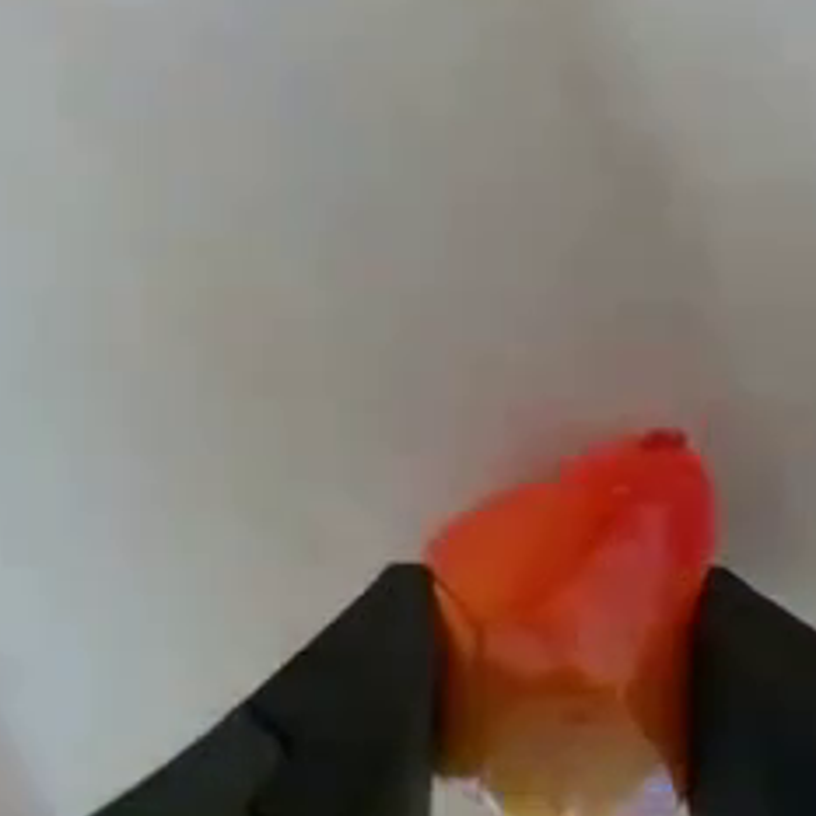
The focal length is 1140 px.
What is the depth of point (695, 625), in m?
0.10
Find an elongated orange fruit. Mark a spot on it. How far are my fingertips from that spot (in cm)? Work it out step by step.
Where the fingertips would meet: pixel (562, 613), depth ~ 10.9 cm
Elongated orange fruit: pixel (569, 565), depth ~ 9.3 cm
Ahead = object depth - fingertip depth = 9.3 - 10.9 = -1.6 cm
Right of the fingertips ~ -0.1 cm
Down from the fingertips ~ -0.7 cm
Distance = sqrt(ahead**2 + right**2 + down**2) = sqrt((-1.6)**2 + (-0.1)**2 + (-0.7)**2) = 1.7 cm
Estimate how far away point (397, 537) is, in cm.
11.8
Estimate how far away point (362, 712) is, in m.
0.07
